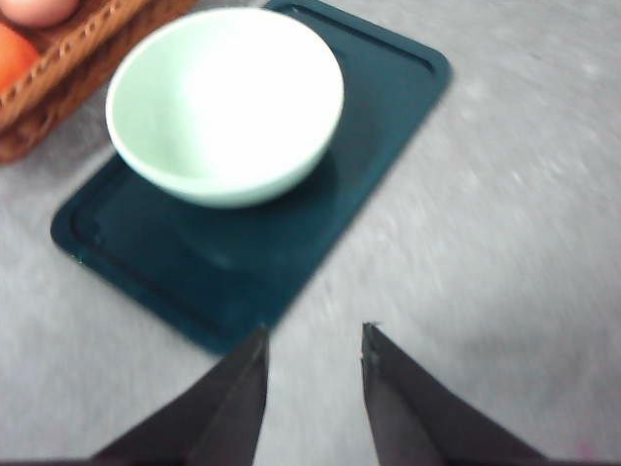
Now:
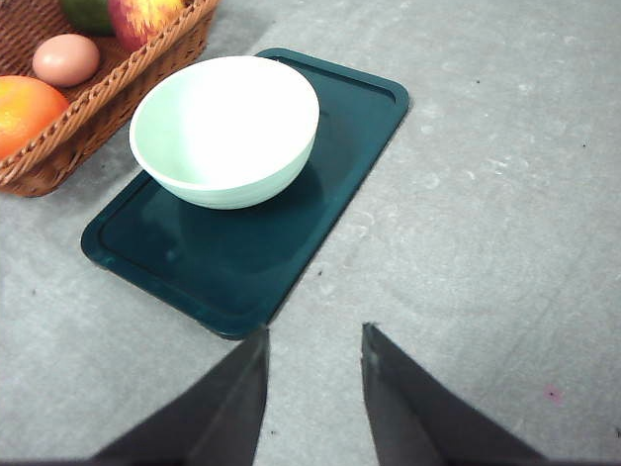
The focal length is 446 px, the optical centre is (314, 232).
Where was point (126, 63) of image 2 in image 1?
[107, 9]
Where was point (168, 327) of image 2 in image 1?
[147, 340]
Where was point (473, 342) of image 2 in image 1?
[501, 391]
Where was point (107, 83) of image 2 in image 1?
[83, 35]
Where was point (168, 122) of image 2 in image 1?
[157, 87]
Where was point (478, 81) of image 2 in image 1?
[536, 56]
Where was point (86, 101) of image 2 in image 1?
[56, 58]
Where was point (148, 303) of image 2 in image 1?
[126, 307]
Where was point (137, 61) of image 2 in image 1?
[122, 7]
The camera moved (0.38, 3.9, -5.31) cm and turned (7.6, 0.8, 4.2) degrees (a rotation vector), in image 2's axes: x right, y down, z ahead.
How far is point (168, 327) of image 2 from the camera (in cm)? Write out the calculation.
Same point in image 1: (147, 340)
Lens distortion: small
Without the rotation = (147, 340) rotated by (-7.6, -0.8, -4.2) degrees = (143, 419)
Disparity in y = 419 - 327 = 92 px
Pixels from centre = 419 - 232 = 187 px
Depth = (focal length * move down - pixels from centre * move ahead) / disparity = (446 * 3.9 - 187 * (-5.31)) / 92 = (1739.4 - (-992.97)) / 92 = 2732.37 / 92 = 29.7 cm
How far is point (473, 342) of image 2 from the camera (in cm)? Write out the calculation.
Same point in image 1: (501, 391)
Lens distortion: small
Without the rotation = (501, 391) rotated by (-7.6, -0.8, -4.2) degrees = (518, 445)
Disparity in y = 445 - 342 = 103 px
Pixels from centre = 445 - 232 = 213 px
Depth = (focal length * move down - pixels from centre * move ahead) / disparity = (446 * 3.9 - 213 * (-5.31)) / 103 = (1739.4 - (-1131.03)) / 103 = 2870.43 / 103 = 27.9 cm
